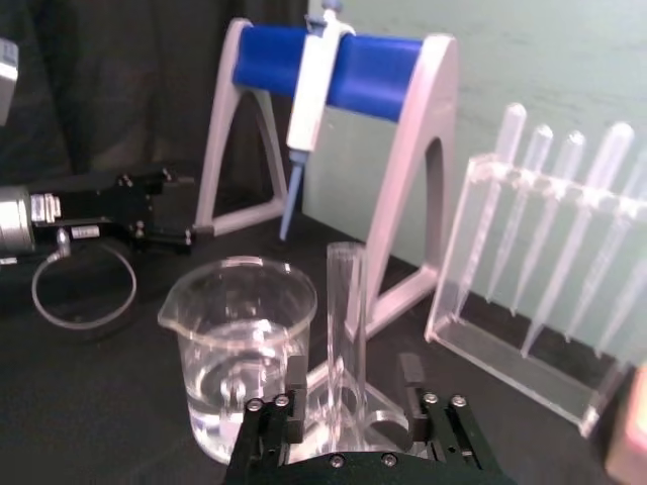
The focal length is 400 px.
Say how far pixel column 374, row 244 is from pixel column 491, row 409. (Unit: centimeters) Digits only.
17.1
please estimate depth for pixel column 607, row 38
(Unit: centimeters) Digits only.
55.2
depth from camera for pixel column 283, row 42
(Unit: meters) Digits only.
0.431
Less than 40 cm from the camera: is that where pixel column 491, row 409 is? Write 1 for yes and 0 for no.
1
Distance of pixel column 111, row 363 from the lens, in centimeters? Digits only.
35.2
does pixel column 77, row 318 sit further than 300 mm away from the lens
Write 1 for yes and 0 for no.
1
